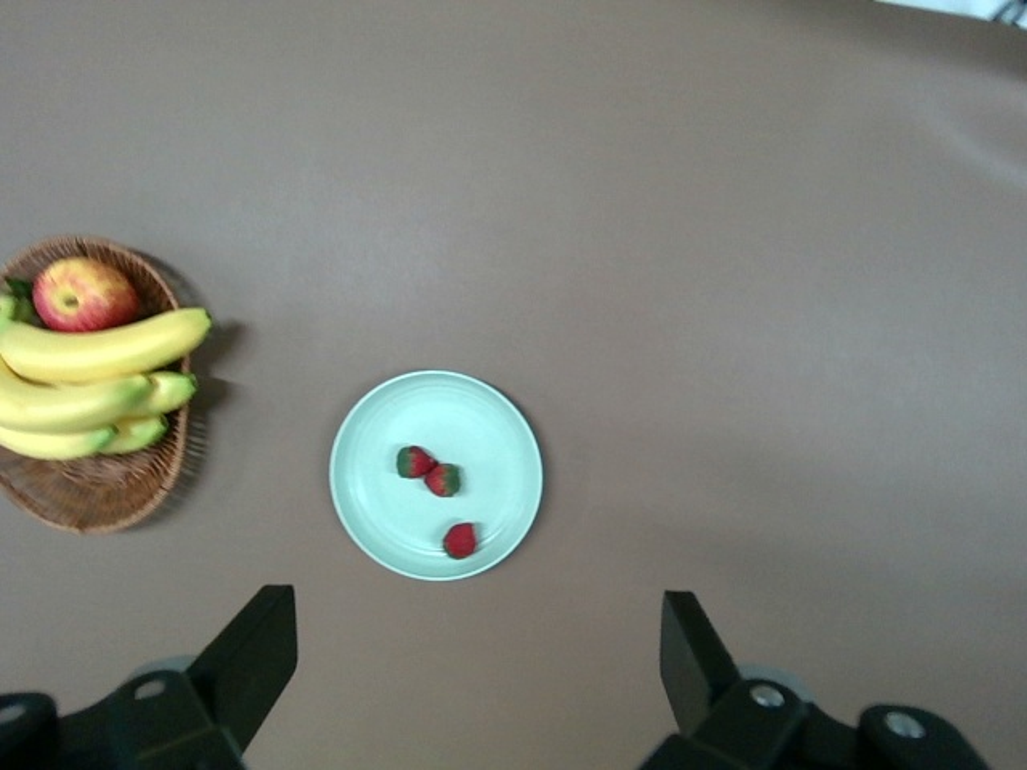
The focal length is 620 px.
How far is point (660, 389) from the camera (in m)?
0.589
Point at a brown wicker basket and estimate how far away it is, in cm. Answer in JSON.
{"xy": [90, 493], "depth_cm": 61.0}
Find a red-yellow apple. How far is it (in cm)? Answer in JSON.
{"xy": [81, 295], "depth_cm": 53.4}
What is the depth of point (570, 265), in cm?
58.4
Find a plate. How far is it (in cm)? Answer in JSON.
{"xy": [446, 413], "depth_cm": 59.6}
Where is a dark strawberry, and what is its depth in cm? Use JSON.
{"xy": [414, 461], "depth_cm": 57.2}
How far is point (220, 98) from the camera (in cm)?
58.5
